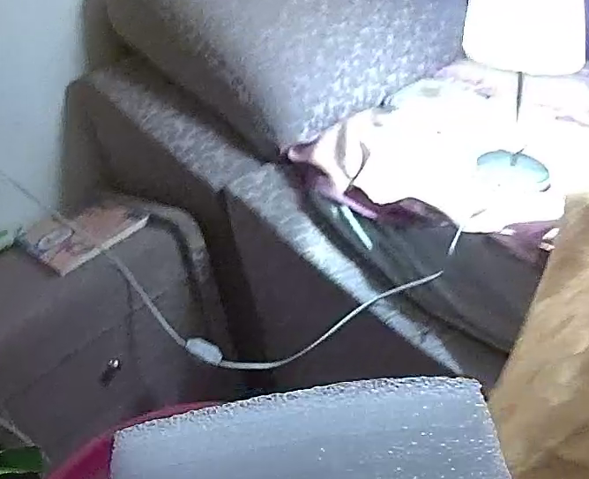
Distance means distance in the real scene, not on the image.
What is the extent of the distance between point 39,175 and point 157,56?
330 millimetres

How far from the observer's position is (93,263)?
825 mm

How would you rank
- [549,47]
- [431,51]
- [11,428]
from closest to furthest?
[549,47], [11,428], [431,51]

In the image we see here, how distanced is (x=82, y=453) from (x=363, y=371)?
565mm

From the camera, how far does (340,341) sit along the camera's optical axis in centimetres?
81.1

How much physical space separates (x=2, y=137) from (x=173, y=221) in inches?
16.55

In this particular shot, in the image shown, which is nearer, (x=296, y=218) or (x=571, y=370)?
(x=571, y=370)

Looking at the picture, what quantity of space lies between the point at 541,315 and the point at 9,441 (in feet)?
2.507

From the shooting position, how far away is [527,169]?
75.0 centimetres

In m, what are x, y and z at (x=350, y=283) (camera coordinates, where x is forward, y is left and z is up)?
(0.766, -0.079, -0.062)

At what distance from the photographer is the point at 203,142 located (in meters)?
0.917

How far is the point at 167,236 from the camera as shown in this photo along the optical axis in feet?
2.858

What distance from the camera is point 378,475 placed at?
8.8cm

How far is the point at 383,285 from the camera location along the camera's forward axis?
0.762 metres

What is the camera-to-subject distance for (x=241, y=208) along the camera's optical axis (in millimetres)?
847

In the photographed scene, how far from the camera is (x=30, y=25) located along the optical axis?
93.7 centimetres

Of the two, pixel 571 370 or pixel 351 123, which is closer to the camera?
pixel 571 370

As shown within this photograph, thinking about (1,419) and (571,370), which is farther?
(1,419)

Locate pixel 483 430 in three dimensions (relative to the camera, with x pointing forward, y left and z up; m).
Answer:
(0.095, -0.036, -0.035)

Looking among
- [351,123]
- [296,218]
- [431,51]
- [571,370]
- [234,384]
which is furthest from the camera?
[431,51]

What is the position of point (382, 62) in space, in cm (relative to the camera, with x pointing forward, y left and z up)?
(103.2, -16.6, 35.7)

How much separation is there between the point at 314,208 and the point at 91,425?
0.499 metres

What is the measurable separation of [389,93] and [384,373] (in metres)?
0.547
